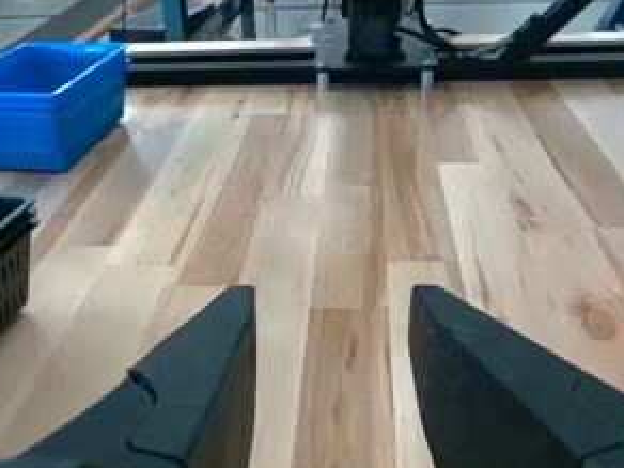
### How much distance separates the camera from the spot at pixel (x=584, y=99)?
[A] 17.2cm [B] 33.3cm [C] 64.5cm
C

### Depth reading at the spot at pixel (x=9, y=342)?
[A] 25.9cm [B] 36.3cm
B

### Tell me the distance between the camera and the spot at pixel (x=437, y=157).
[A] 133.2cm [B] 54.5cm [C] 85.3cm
B

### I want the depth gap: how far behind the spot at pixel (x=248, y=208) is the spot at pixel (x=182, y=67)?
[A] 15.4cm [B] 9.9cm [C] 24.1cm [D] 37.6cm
C

